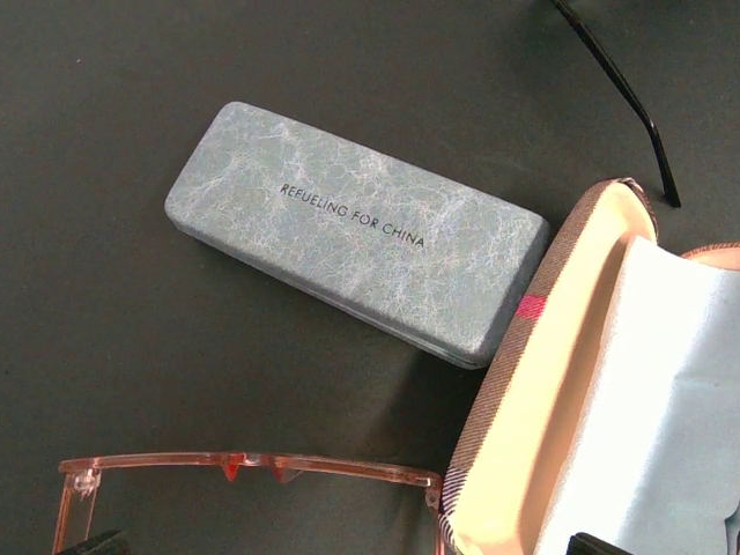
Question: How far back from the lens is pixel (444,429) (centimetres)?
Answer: 22.0 cm

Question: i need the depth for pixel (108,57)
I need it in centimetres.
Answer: 28.4 cm

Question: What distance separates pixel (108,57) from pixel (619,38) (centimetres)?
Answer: 28.4 cm

